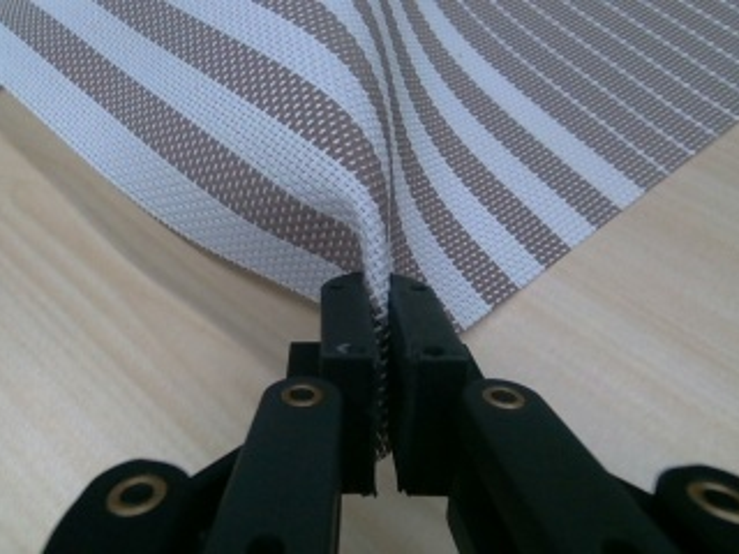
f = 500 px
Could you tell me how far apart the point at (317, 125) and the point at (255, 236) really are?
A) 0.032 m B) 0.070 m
A) 0.032 m
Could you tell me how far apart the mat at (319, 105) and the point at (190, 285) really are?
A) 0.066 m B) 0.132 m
A) 0.066 m
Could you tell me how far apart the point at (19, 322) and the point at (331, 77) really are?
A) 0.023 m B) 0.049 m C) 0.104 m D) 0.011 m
C) 0.104 m
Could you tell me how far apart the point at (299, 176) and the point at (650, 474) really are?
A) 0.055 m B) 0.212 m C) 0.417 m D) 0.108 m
D) 0.108 m
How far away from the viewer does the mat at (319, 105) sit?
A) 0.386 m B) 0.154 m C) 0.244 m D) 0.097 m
D) 0.097 m
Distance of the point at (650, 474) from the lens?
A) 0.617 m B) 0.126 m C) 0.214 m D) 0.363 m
B) 0.126 m
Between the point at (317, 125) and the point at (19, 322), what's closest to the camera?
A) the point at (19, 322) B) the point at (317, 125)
B) the point at (317, 125)
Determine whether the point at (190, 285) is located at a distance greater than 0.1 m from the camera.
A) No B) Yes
B) Yes
